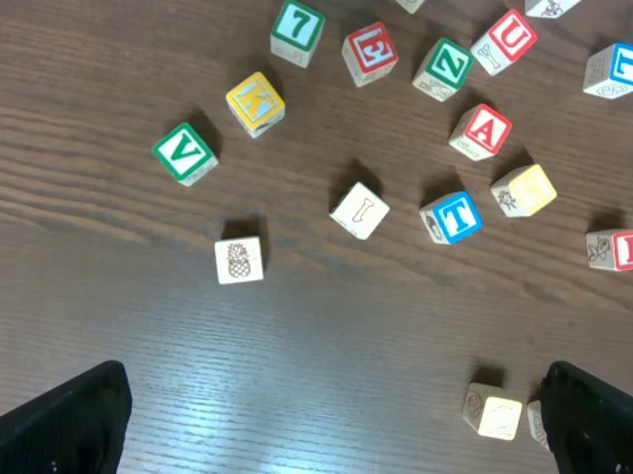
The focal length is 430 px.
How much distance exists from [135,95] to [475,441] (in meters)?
0.382

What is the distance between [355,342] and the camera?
0.337 metres

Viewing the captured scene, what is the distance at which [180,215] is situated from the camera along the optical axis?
0.322m

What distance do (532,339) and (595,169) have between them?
6.06 inches

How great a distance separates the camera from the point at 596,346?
1.170 feet

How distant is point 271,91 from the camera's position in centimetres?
29.6

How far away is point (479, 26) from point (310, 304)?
0.859ft

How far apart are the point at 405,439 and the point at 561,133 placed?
283 millimetres

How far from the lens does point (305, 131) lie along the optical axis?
329 mm

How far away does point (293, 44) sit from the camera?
29.7 cm

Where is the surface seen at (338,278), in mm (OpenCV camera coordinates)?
(17, 32, 334)

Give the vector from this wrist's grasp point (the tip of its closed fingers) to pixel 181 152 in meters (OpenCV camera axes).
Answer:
(-0.093, -0.091, 0.196)

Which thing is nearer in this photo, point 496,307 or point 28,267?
point 28,267

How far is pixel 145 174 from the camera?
31.9 cm

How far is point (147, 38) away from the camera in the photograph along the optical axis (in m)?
0.317

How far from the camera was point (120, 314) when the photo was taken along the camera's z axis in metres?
0.319

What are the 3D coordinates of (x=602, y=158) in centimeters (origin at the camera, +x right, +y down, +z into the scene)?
(24.3, -6.7, 35.4)

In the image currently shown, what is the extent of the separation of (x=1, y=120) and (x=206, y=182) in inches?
5.82

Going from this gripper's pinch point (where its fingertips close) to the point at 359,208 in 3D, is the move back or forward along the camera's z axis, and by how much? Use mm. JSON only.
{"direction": "forward", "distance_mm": 208}

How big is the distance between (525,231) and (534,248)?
17 millimetres

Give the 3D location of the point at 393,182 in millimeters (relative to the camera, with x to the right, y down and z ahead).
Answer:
(61, -43, 337)

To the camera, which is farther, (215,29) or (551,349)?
(551,349)

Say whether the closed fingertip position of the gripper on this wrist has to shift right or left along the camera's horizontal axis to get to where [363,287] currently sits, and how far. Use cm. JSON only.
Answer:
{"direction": "right", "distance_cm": 3.4}

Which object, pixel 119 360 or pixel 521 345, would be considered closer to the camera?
pixel 119 360

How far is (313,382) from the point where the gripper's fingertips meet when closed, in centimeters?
25.2
